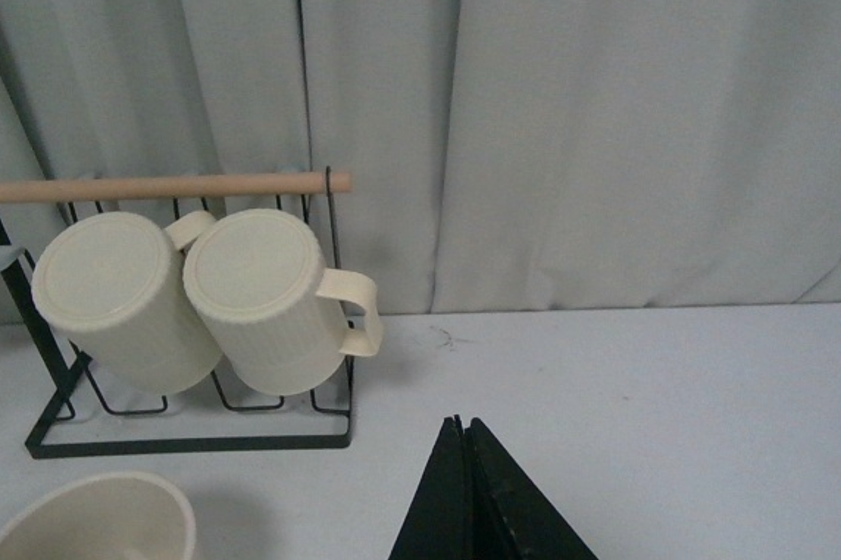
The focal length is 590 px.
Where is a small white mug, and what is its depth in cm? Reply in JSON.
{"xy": [265, 294], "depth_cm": 30.1}
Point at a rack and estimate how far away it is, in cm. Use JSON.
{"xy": [69, 375], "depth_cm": 44.4}
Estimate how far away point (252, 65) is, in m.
0.362
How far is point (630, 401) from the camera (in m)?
0.440
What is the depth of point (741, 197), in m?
0.445
